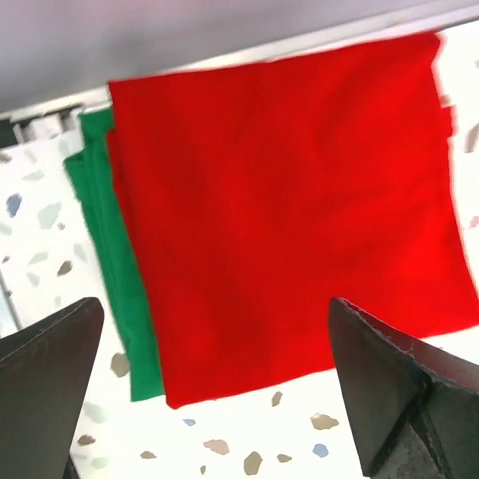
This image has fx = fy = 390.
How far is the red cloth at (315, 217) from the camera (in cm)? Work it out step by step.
Actual size ≈ 22.7 cm
Edge pixels: (133, 246), (450, 196)
Size in the image = √((450 - 133)² + (246 - 196)²) = 321 px
Depth = focal length · actual size / size in the image = 390 · 22.7 / 321 = 27.6 cm
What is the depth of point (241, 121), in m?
0.26
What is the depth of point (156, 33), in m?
0.24
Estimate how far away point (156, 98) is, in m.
0.25
